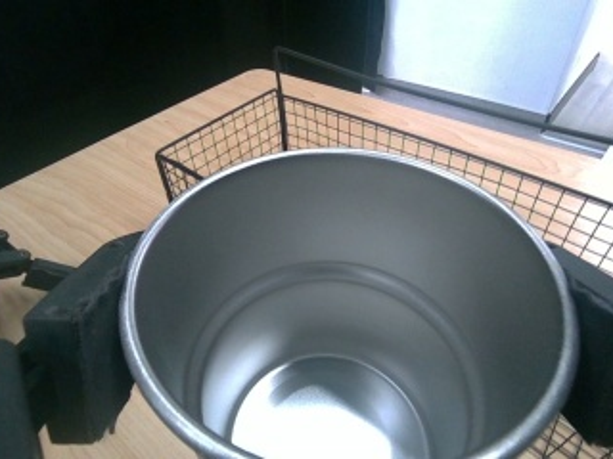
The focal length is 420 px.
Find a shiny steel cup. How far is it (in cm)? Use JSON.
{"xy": [349, 326], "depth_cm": 12.2}
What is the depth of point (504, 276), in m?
0.086
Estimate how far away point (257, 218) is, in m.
0.104
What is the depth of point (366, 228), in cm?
11.1
